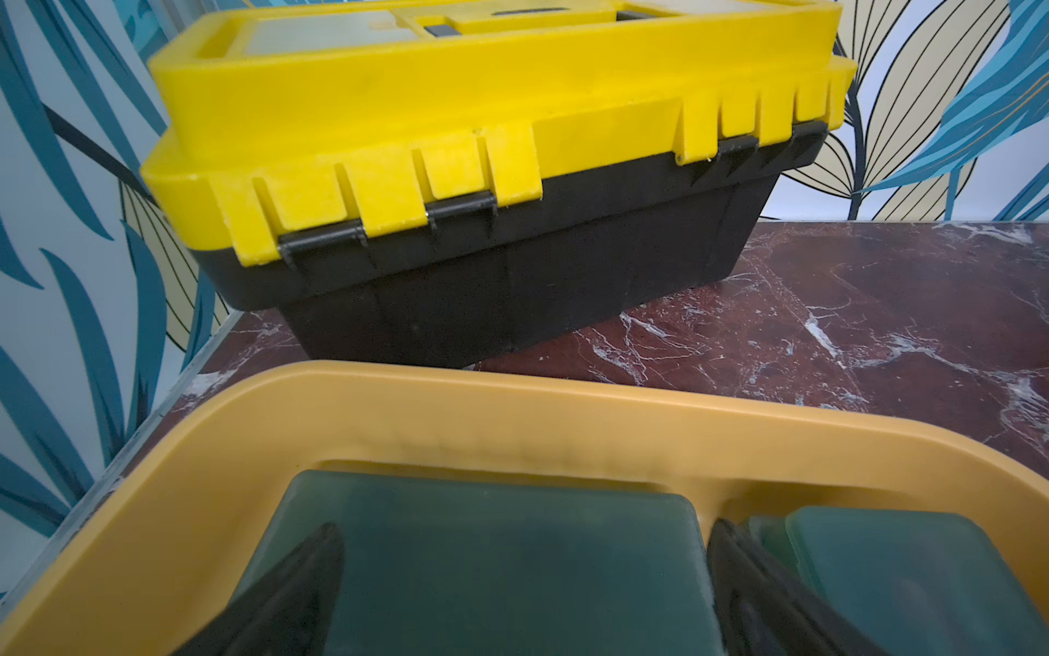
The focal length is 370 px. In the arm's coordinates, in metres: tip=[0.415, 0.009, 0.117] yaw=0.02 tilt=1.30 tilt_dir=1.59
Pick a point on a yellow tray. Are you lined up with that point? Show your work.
Yellow tray: pixel (143, 575)
Going straight down, the gripper lands at: (520, 607)
Error right in the image ≈ -0.142 m
Error up in the image ≈ 0.006 m
Image right, in the arm's axes = (cos(yaw), sin(yaw)) = (cos(0.02), sin(0.02)) = (1.000, 0.020)
Image up, in the arm's axes = (-sin(yaw), cos(yaw)) = (-0.020, 1.000)
Move = error right × image right + error up × image up = -0.142 × (1.000, 0.020) + 0.006 × (-0.020, 1.000) = (-0.142, 0.003) m
Target = tip + move = (0.415, 0.009) + (-0.142, 0.003) = (0.273, 0.012) m
Length of the move = √((-0.142)² + 0.003²) = 0.142 m
Lined up (within 0.02 m)? 0.142 ≥ 0.02, so no
